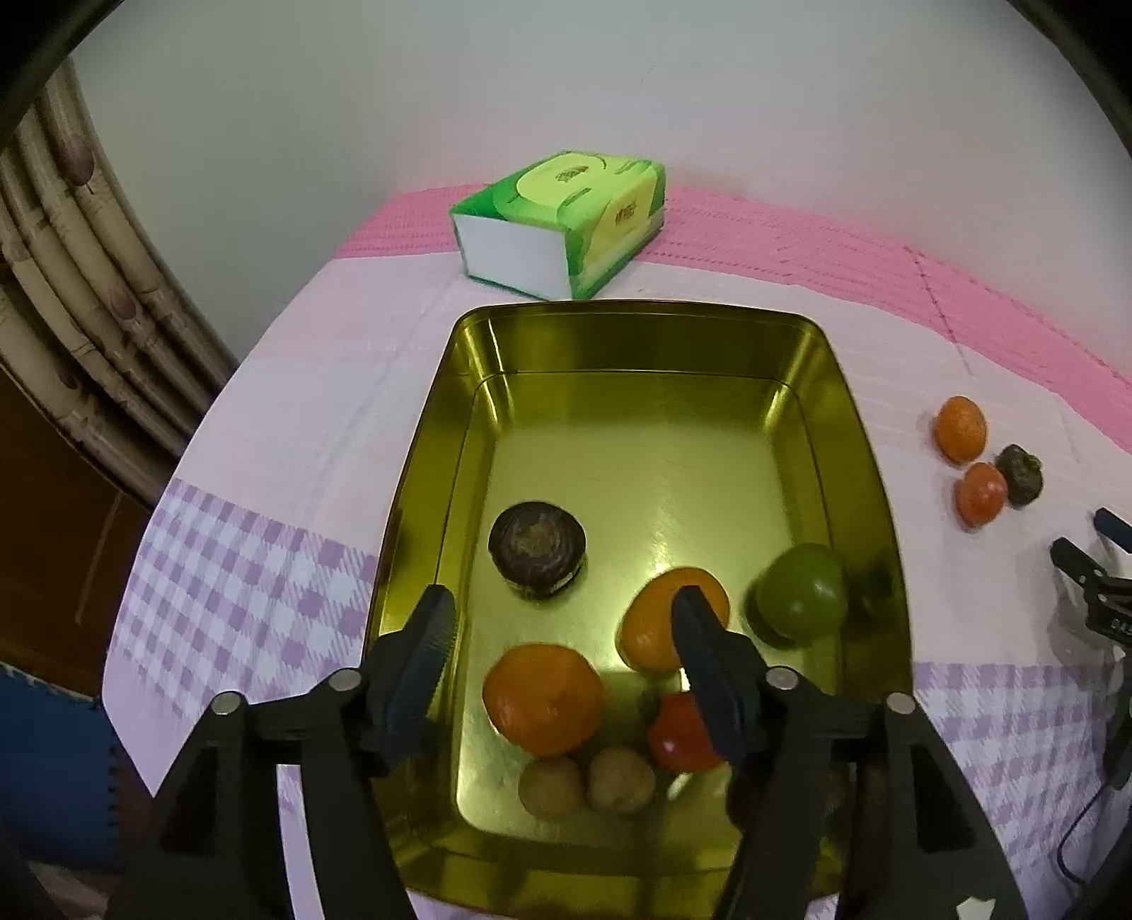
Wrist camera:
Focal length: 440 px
(1) For my lab report, what is the width of the dark wrinkled fruit seen at (536, 544), in centimeters? Round it.
Solution: 4 cm
(2) How far does the camera sit from the red tomato seen at (678, 736), in centimeters? Round it.
Solution: 12 cm
(3) Which sits in front relative to the camera, the green tissue box seen at (556, 228) or the dark wrinkled fruit seen at (536, 544)?
Solution: the dark wrinkled fruit
(4) Need depth of the green fruit seen at (799, 595) from the camera. I need it in centimeters. Round it.
Solution: 13 cm
